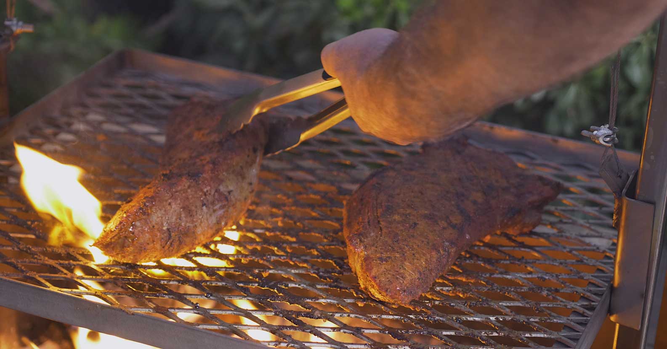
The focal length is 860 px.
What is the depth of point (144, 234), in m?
0.82
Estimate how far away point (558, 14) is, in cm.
62.5
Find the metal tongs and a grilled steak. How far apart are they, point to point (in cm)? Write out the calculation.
Metal tongs: pixel (285, 97), depth: about 82.4 cm
Grilled steak: pixel (435, 214), depth: about 86.7 cm
Difference across the image: about 18.7 cm
Depth difference = 86.7 - 82.4 = 4.3 cm
Distance = sqrt(difference across the image^2 + depth difference^2) = sqrt(18.7^2 + 4.3^2) = 19.2 cm
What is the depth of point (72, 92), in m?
1.13
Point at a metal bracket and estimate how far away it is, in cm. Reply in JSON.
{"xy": [631, 257], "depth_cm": 81.7}
